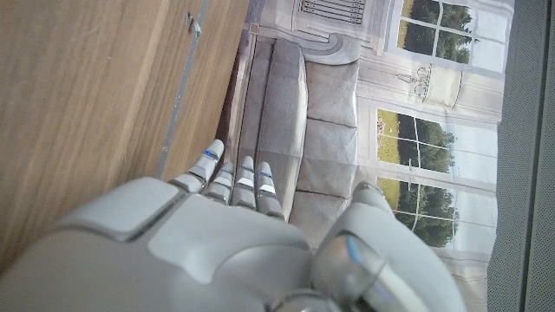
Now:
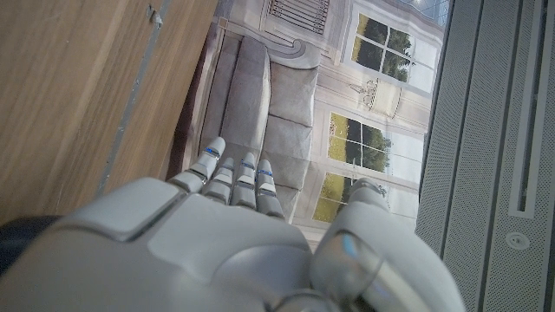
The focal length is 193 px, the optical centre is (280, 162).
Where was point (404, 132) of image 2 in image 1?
[470, 123]
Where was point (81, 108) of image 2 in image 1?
[126, 131]
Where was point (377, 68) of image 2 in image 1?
[430, 52]
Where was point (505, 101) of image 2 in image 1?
out of view
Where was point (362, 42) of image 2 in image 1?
[408, 26]
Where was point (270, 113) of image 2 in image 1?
[309, 117]
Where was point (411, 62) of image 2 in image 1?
[473, 39]
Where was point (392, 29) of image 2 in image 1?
[445, 5]
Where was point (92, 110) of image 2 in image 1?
[137, 132]
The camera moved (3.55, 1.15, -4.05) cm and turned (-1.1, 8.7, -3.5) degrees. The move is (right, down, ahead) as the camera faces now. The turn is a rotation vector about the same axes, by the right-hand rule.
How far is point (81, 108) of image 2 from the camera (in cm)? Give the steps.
In image 1: (126, 131)
Lens distortion: small
Corrected for the turn = (126, 131) rotated by (1.1, -8.7, 3.5) degrees = (73, 110)
Disparity in x = 73 - 81 = -8 px, too small to triangulate
Depth by eye ~ 19.4 cm
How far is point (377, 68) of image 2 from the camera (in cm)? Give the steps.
In image 1: (430, 52)
Lens distortion: small, but non-square pixels can throw off triangulation
Depth by eye ~ 68.8 cm
